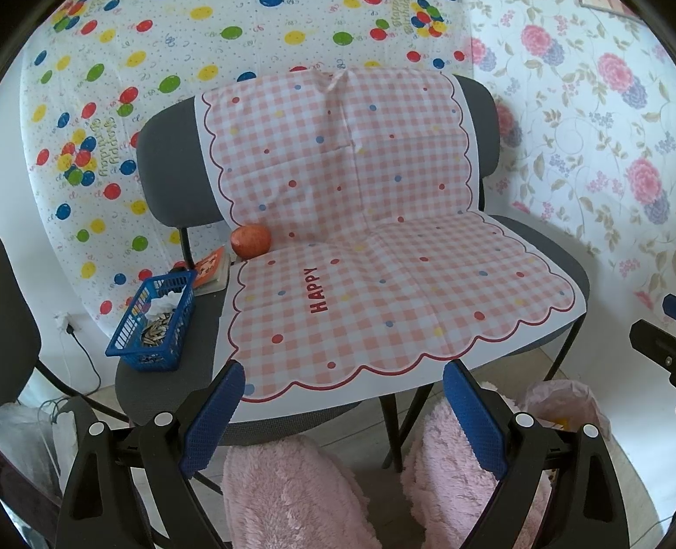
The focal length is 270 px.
At what distance from the camera does the grey padded chair near 166,386 appear (mm)? Roughly is fine.

270 mm.

At what distance from the camera does the surface at 130,263 appear (mm)? Roughly is fine.

581 mm.

At what distance from the camera does the surface at 298,215 appear (mm)? Roughly is fine.

527 mm.

At what distance from the camera does the surface at 351,516 appear (mm)? Roughly is fine.

209 mm.

